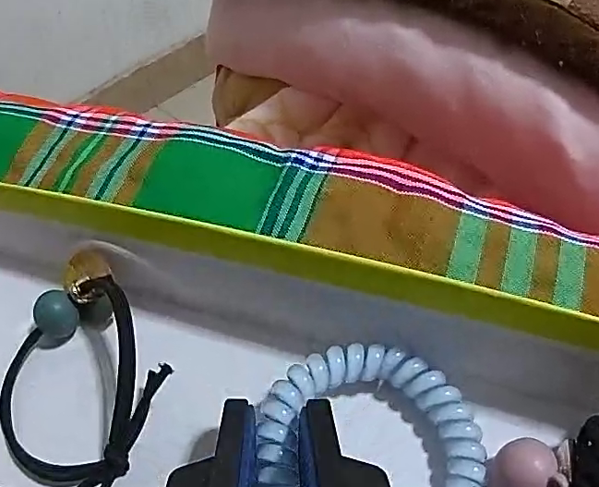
Prompt: Tell me the distance from the viewpoint to the surface at (509,208).
Response: about 6.6 inches

Prompt: So is the surface at (533,414) further from the camera than 10 inches, would you say? Answer yes or no.
Response: no

Prompt: The surface at (323,111) and the surface at (469,373): which of them is farther from the lens?
Response: the surface at (323,111)

Prompt: How far does the surface at (134,361) lie from the point of view of this shot?
Response: about 5.1 inches

Prompt: What is the distance between the camera and the surface at (417,306)?
Response: about 4.8 inches

Prompt: Checking: how far is the surface at (458,73) from my camera right now?
Response: about 9.9 inches

Prompt: Work out how far the surface at (509,208) is from the surface at (134,361).
Response: about 4.7 inches

